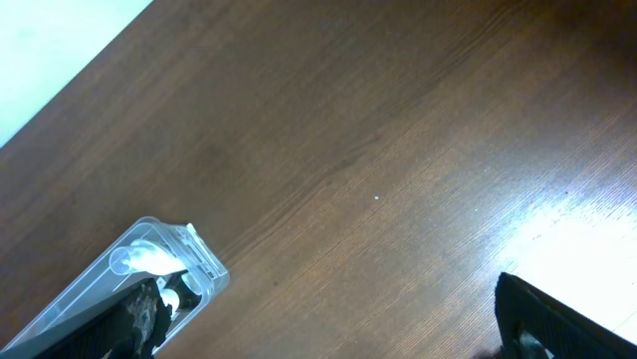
Measured in 3D, the distance from the point at (146,14) to the point at (135,269) is 418 millimetres.
Measured in 3D, the distance from the point at (21,272) to the point at (614,39) is 945 millimetres.
Measured in 3D, the distance from the point at (585,262) to the point at (261,21) is 567 millimetres.
Relative to the camera, the point at (500,104) sits at a depth of 445 millimetres.
Depth-wise, of the point at (585,262) and the point at (146,14), the nearer is the point at (585,262).
Looking through the camera, the point at (261,21) is about 503 millimetres away.
Between the point at (614,39) and the point at (21,272), the one lying at greater depth is the point at (21,272).
From the viewpoint of this photo, the point at (135,269) is 357 millimetres away.
